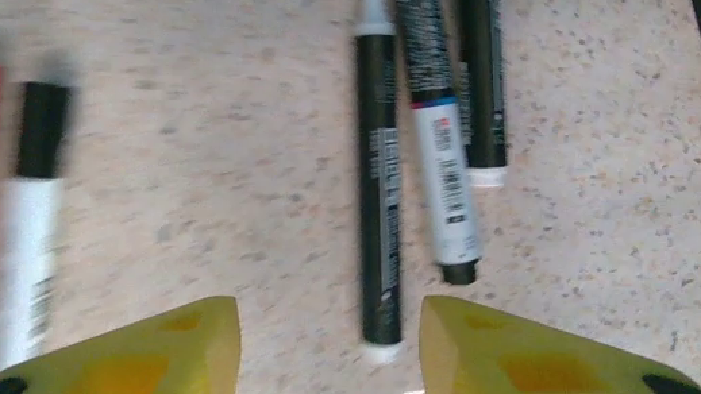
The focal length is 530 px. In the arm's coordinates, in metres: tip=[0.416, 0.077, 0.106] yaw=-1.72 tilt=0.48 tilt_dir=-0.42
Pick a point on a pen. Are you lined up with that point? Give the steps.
Pen: pixel (432, 100)
Going straight down, the gripper lands at: (290, 224)
Error right in the image ≈ 0.048 m
Error up in the image ≈ 0.044 m
Image right, in the arm's axes = (cos(yaw), sin(yaw)) = (cos(-1.72), sin(-1.72)) = (-0.149, -0.989)
Image up, in the arm's axes = (-sin(yaw), cos(yaw)) = (0.989, -0.149)
Move = error right × image right + error up × image up = 0.048 × (-0.149, -0.989) + 0.044 × (0.989, -0.149) = (0.036, -0.054) m
Goal = tip + move = (0.416, 0.077) + (0.036, -0.054) = (0.452, 0.023) m
Length of the move = √(0.036² + (-0.054)²) = 0.065 m
Lined up (within 0.02 m)? 0.065 ≥ 0.02, so no
